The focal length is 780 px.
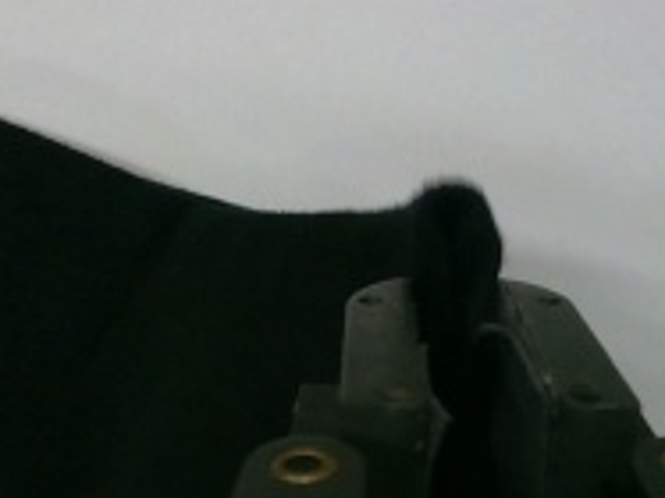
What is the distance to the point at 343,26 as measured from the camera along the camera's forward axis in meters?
0.207

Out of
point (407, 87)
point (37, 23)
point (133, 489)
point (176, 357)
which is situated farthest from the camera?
point (37, 23)

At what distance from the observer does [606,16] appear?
0.200 meters

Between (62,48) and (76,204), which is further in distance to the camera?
(62,48)

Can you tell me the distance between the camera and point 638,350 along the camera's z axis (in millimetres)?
162

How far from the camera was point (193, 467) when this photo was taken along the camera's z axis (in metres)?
0.142

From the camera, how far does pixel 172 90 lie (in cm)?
20.4

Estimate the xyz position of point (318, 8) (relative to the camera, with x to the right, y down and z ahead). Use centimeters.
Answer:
(-0.3, -6.4, 21.1)

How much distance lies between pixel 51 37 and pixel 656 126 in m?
0.159

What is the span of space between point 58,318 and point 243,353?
0.042 meters

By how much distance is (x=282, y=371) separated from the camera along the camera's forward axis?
0.155 m

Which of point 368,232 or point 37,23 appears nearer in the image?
point 368,232

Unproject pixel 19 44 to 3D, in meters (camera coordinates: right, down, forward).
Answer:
(-0.083, -0.054, 0.217)

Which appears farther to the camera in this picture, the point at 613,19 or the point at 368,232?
the point at 613,19

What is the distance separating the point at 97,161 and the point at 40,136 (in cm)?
1.5

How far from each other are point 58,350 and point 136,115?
0.066 metres

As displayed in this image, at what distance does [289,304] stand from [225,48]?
0.080 m

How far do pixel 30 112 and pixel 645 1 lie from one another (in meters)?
0.162

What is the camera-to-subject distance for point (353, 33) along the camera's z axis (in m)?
0.206

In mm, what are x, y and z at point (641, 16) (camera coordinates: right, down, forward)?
(80, -60, 199)

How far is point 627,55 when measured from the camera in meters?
0.194

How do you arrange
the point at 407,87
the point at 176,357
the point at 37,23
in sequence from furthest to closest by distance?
the point at 37,23, the point at 407,87, the point at 176,357

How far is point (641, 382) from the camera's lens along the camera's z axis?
159 mm
